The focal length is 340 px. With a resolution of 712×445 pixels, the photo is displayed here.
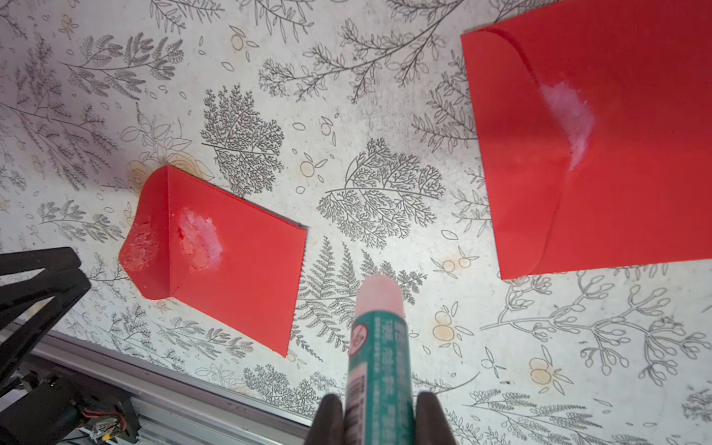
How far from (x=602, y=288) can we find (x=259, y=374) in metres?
0.243

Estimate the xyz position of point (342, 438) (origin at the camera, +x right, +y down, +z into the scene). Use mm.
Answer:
(-3, 46, 79)

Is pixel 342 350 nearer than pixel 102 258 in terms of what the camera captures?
Yes

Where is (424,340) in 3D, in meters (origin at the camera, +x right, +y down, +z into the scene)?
(0.042, 0.065, 0.201)

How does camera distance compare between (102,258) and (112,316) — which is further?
(112,316)

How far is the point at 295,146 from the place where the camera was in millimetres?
190

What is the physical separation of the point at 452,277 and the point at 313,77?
0.393 ft

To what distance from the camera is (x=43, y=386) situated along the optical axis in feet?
1.246

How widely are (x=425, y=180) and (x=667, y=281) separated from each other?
4.46 inches

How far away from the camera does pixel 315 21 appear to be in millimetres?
163

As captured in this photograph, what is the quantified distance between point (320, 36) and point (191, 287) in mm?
196

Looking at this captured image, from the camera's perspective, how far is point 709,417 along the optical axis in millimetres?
153

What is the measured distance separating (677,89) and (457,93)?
79 millimetres

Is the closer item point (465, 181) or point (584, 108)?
point (584, 108)

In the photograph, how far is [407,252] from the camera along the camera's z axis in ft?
0.610

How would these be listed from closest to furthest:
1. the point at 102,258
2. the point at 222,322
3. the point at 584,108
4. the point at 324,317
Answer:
the point at 584,108 → the point at 324,317 → the point at 222,322 → the point at 102,258

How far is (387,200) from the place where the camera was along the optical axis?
0.180 metres

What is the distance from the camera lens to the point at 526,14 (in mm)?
127

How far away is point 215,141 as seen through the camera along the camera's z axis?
213 mm

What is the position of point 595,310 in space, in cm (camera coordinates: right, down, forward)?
(11.6, 3.9, 15.6)

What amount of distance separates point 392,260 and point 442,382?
0.264 feet

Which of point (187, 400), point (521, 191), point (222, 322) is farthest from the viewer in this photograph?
point (187, 400)

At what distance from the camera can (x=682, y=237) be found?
131 mm
